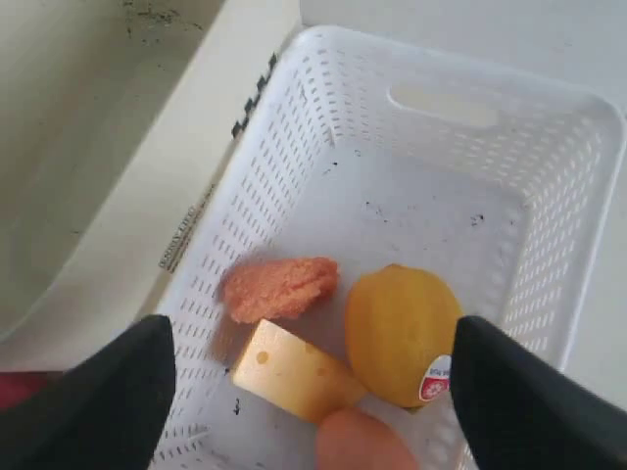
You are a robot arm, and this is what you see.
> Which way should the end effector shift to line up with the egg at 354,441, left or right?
right
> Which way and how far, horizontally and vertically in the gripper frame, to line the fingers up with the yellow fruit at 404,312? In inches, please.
right by 1.6 in, then down by 1.6 in
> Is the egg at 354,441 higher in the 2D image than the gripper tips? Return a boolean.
false
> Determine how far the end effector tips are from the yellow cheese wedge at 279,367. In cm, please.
11.5 cm
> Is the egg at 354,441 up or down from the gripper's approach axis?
down
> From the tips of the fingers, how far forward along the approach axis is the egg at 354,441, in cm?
6.7 cm
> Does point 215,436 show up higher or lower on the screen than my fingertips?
lower
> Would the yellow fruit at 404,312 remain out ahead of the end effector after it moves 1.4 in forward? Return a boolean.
true
